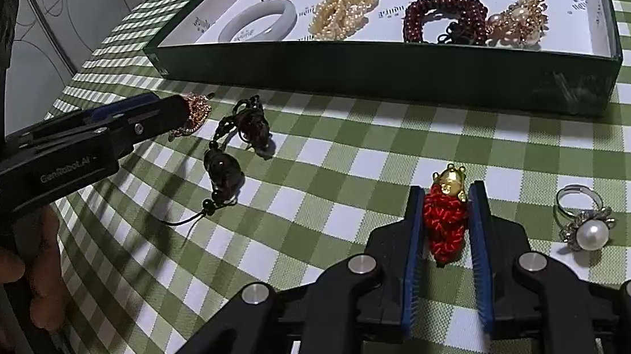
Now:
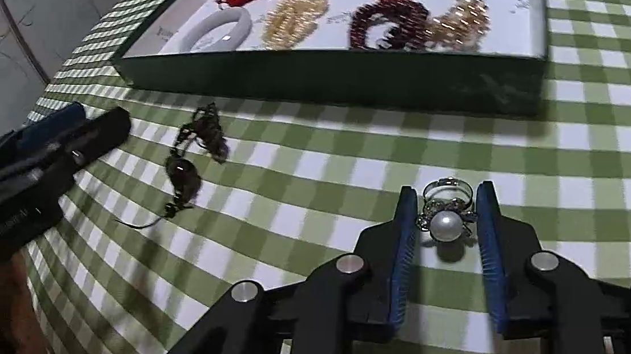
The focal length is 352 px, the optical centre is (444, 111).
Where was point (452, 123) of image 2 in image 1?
[517, 123]
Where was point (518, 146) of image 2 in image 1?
[585, 149]
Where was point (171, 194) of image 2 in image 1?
[209, 190]
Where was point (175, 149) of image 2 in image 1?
[214, 143]
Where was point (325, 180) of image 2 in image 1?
[383, 179]
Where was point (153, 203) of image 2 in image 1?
[189, 199]
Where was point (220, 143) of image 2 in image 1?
[265, 138]
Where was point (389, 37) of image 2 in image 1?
[448, 32]
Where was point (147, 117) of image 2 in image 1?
hidden
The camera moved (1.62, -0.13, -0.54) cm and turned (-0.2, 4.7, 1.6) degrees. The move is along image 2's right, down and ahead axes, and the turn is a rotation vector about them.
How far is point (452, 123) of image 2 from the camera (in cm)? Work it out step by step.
Match in image 1: (517, 123)
Lens distortion: small
Corrected for the turn = (517, 123) rotated by (0.2, -4.7, -1.6) degrees = (488, 120)
Parallax in x = 488 - 452 = 36 px
Pixels from centre = 488 - 444 = 44 px
Depth = (focal length · move right - pixels from centre · move ahead) / parallax = (352 · 1.62 - 44 · (-0.54)) / 36 = (570.24 - (-23.76)) / 36 = 594 / 36 = 16.5 cm
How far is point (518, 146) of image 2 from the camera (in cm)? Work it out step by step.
Match in image 1: (585, 149)
Lens distortion: too large to triangulate
Depth by eye ≈ 14.8 cm
